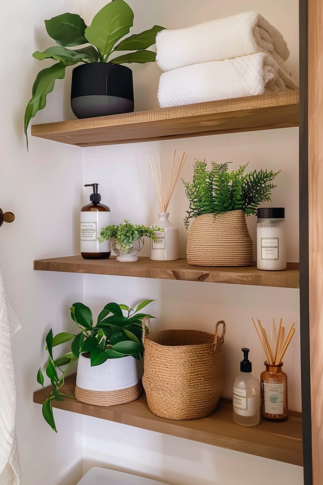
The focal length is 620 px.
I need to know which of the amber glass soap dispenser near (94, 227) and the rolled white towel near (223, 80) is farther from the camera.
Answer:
The amber glass soap dispenser is the farther one.
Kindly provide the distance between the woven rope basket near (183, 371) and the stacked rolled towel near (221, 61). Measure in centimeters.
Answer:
Straight line: 73.7 cm.
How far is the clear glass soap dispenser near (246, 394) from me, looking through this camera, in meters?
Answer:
Close to 1.481 m.
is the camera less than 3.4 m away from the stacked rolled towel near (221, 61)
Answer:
Yep
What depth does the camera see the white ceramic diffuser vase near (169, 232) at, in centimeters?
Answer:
Approximately 160.5 cm.
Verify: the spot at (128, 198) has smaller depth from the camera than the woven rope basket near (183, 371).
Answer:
Nope
